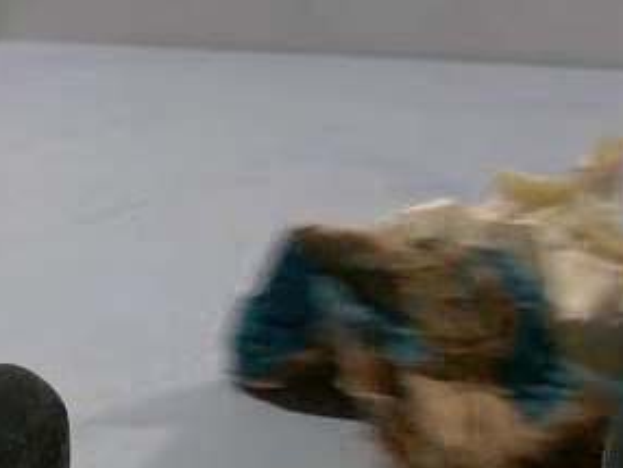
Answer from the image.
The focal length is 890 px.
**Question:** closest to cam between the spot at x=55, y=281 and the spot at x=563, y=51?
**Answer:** the spot at x=55, y=281

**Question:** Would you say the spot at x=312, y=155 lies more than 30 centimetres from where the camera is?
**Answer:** yes

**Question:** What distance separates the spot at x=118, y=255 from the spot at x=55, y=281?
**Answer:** 3.8 centimetres

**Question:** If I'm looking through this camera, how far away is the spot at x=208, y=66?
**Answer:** 84.8 centimetres

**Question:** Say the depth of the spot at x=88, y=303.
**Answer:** 33.7 centimetres

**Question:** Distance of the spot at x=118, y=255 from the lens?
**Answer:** 38.4 centimetres

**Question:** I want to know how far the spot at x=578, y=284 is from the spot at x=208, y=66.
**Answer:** 60.7 centimetres

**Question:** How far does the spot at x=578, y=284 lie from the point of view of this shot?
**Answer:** 29.5 centimetres

